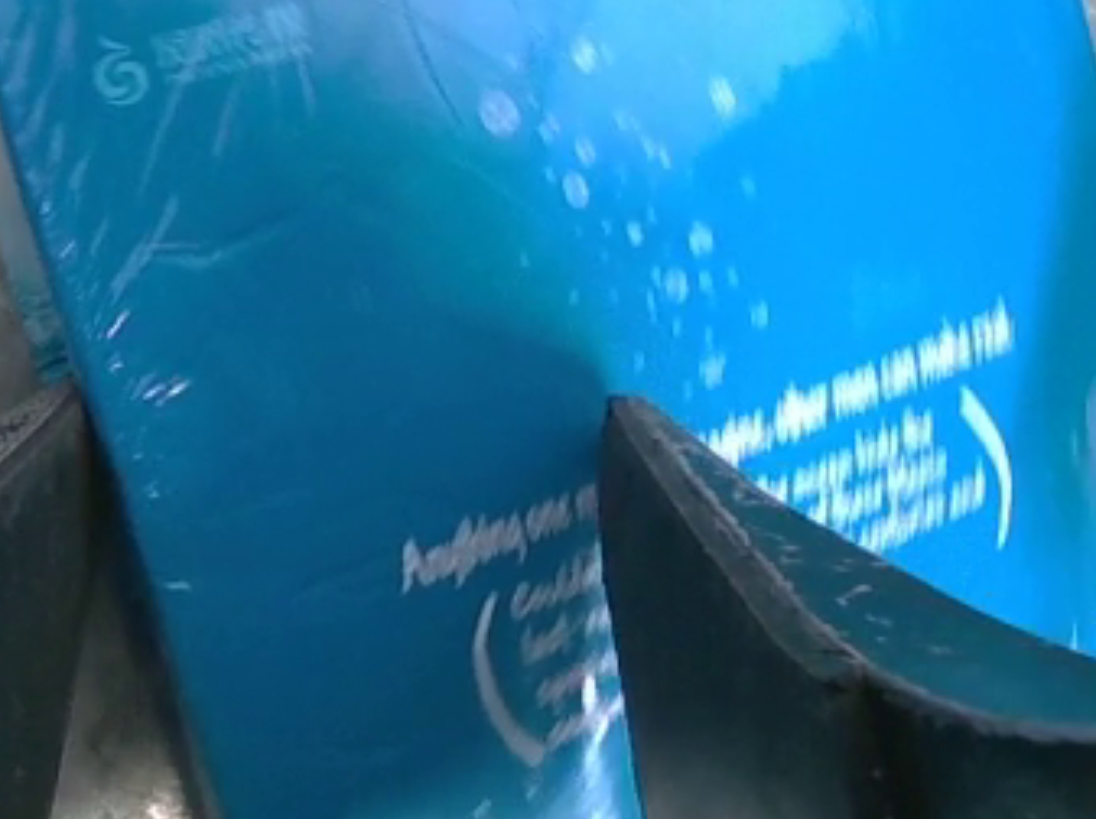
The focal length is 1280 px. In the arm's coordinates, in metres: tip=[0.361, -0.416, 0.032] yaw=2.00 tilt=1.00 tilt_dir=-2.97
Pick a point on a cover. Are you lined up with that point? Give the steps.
Cover: at (447, 115)
Where the gripper would land if it went straight down: (358, 419)
Gap right in the picture: about 0.007 m
Gap up in the picture: about 0.034 m
Picture right, in the arm's axes = (cos(yaw), sin(yaw)) = (cos(2.00), sin(2.00)) = (-0.416, 0.909)
Picture up, in the arm's axes = (-sin(yaw), cos(yaw)) = (-0.909, -0.416)
Move = gap right * picture right + gap up * picture up = 0.007 * (-0.416, 0.909) + 0.034 * (-0.909, -0.416) = (-0.034, -0.008) m
New position = tip + move = (0.361, -0.416) + (-0.034, -0.008) = (0.327, -0.424) m
Distance to move = sqrt((-0.034)^2 + (-0.008)^2) = 0.035 m
Lined up (within 0.02 m)? 0.035 >= 0.02, so no
